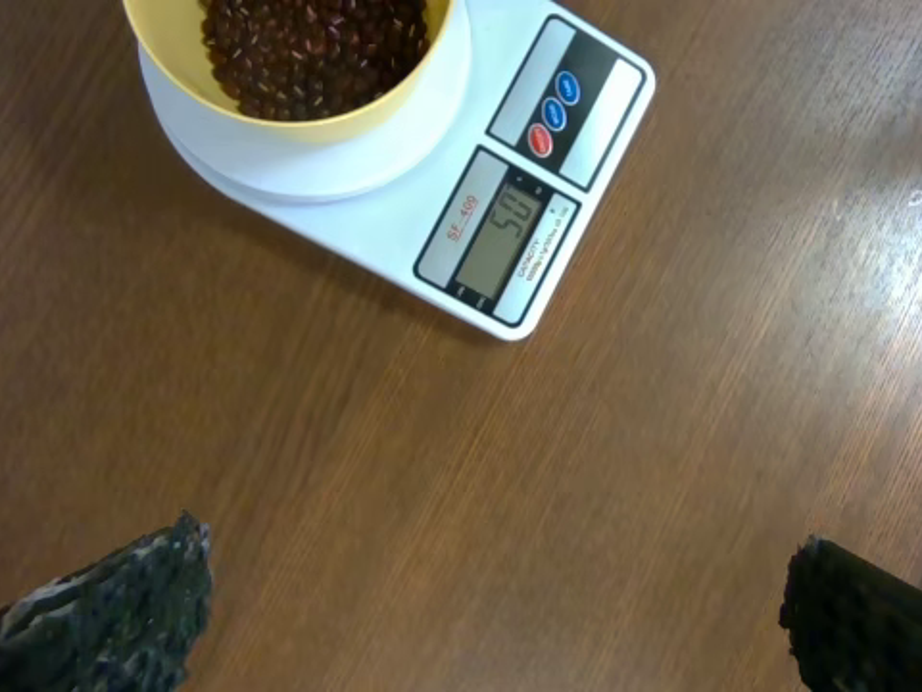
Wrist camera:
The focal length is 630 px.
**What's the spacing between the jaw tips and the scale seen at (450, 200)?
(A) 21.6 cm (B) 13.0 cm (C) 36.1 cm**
(A) 21.6 cm

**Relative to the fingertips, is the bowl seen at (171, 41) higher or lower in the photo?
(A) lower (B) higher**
(B) higher

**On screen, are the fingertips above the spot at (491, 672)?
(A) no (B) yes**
(B) yes

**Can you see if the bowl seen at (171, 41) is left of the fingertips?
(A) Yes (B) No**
(A) Yes

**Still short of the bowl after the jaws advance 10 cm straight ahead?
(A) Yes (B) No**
(A) Yes

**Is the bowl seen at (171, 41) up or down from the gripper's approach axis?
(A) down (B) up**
(B) up

